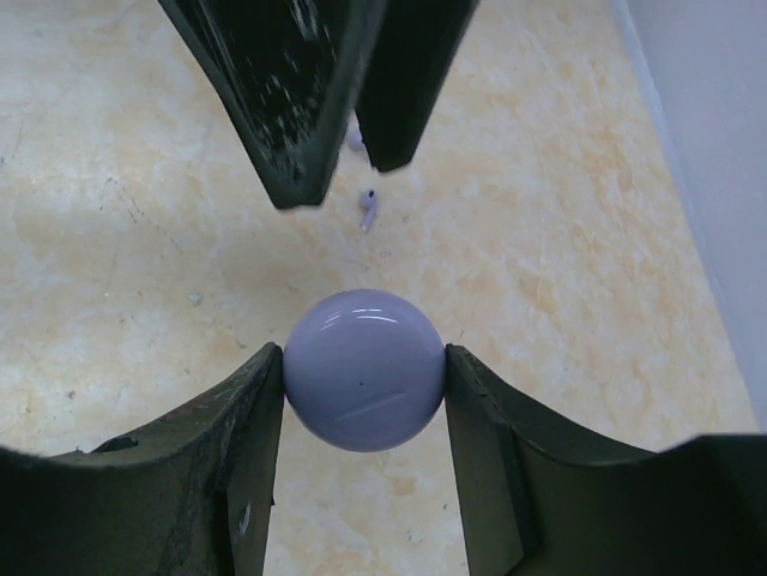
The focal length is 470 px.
Operator: Can you tell how far the round greyish-purple charging case @ 363,363 is from the camera?
A) 133.7 centimeters
B) 28.0 centimeters
C) 12.8 centimeters
D) 61.2 centimeters
Robot: C
Operator: would the round greyish-purple charging case @ 363,363 be more than 9 centimeters across
A) Yes
B) No
Robot: B
